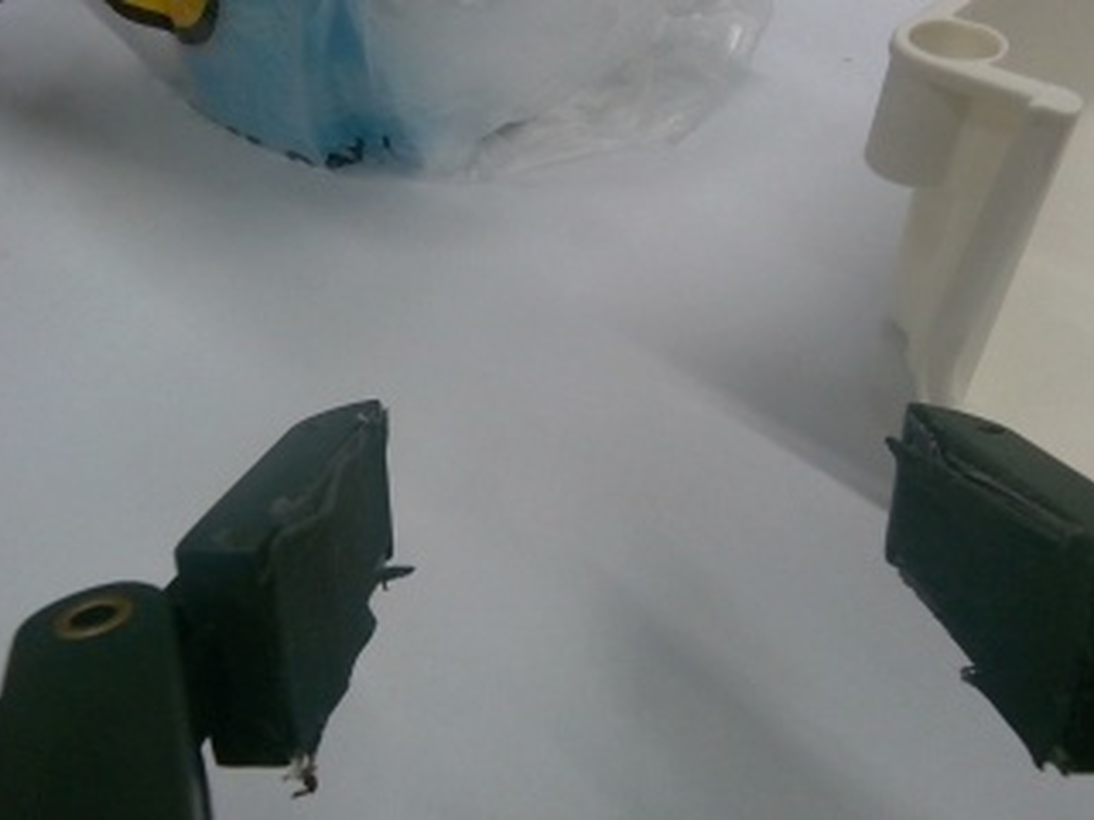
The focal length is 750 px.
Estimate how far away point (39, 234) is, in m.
0.242
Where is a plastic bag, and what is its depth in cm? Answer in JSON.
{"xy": [483, 87], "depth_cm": 24.5}
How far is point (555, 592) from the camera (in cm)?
15.5
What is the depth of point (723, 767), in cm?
13.2
